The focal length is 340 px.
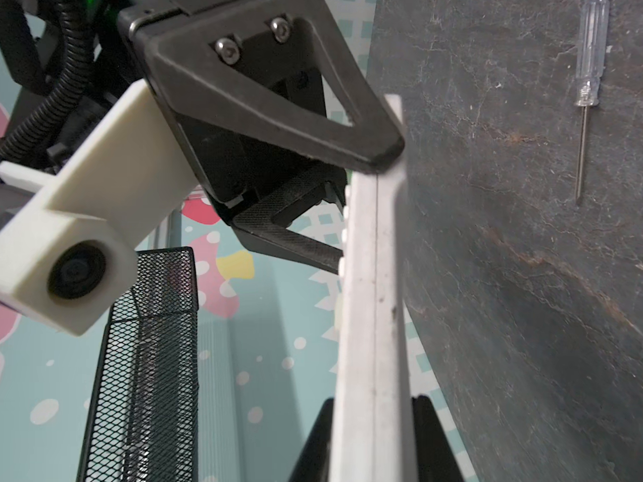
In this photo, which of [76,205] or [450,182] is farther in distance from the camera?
[450,182]

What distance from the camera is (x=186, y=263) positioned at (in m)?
0.538

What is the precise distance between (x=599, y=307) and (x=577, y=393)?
82 mm

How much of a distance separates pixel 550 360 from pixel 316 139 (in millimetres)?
317

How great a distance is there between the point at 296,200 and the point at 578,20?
9.96 inches

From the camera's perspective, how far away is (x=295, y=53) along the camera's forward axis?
5.13 inches

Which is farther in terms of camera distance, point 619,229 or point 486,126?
point 486,126

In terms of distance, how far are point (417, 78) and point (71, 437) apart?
686 millimetres

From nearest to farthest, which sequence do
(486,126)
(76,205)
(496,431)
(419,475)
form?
1. (419,475)
2. (76,205)
3. (486,126)
4. (496,431)

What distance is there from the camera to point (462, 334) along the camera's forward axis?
1.436ft

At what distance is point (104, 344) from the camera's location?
561 millimetres

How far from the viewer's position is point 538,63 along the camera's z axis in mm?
264

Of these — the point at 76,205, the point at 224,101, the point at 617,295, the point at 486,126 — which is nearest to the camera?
the point at 224,101

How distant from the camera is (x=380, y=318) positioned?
0.075 m

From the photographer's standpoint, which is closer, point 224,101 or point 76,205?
point 224,101

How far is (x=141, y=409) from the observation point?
0.510 m

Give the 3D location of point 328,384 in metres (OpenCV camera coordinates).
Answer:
(0.016, 0.219, 0.572)

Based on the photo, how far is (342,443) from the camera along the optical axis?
0.209 ft

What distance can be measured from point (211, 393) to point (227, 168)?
1.624 ft

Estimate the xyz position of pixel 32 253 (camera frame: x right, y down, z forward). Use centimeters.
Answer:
(-8.8, 0.3, 12.2)

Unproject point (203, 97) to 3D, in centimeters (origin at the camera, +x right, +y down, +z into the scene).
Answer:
(-3.7, -4.4, 11.5)

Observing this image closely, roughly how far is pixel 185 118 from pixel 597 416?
351 mm

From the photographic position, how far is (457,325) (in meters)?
0.448
